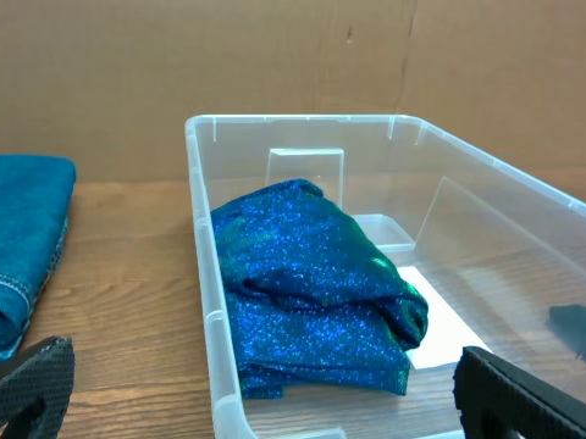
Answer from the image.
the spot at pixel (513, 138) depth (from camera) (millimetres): 753
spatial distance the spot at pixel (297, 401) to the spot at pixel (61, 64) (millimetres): 489
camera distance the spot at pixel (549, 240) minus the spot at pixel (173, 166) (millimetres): -265
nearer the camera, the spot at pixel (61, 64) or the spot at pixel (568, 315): spot at pixel (568, 315)
